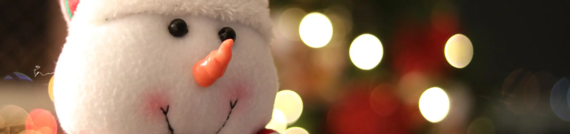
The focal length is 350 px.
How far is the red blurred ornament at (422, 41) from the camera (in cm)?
72.3
